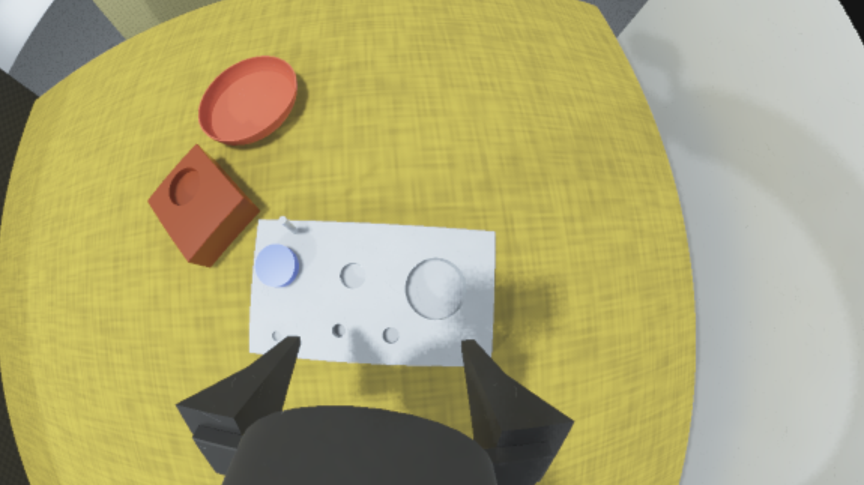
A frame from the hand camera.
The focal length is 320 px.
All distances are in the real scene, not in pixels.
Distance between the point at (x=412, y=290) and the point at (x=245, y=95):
22.2cm
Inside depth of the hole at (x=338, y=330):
1.0cm
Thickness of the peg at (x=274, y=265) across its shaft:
2.8cm
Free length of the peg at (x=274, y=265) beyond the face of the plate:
1.0cm
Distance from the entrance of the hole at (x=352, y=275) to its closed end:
0.6cm
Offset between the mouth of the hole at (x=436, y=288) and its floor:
1.1cm
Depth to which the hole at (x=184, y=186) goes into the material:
0.8cm
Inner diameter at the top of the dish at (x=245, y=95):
8.8cm
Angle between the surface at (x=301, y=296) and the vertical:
90 degrees
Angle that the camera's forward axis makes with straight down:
14 degrees
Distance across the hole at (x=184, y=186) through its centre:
3.0cm
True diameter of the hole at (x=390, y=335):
1.1cm
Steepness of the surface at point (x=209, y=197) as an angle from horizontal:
0 degrees
